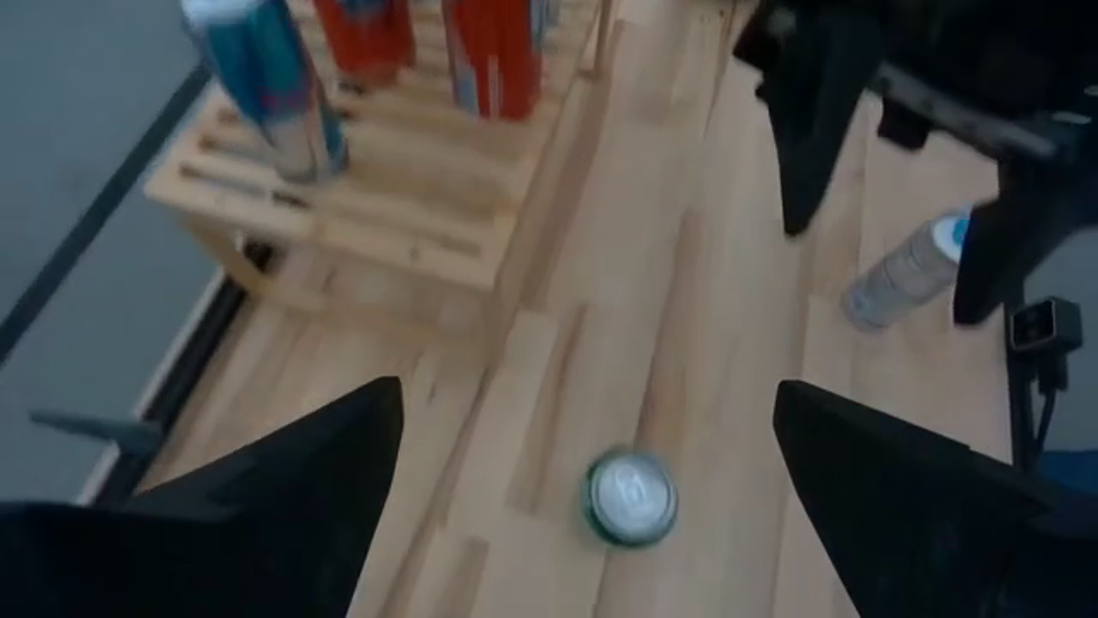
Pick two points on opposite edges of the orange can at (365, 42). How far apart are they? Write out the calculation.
Actual size ~ 6.0 cm
Edge pixels: (328, 42), (414, 42)
Size in the image = 414 - 328 = 86 px
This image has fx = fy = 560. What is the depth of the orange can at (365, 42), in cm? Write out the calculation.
Depth = focal length * actual size / size in the image = 560 * 6.0 / 86 = 39.1 cm
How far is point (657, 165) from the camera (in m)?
0.612
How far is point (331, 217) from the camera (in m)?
0.371
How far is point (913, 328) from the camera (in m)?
0.549
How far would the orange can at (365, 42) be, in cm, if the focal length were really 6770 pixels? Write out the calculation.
Depth = focal length * actual size / size in the image = 6770 * 6.0 / 86 = 472.3 cm
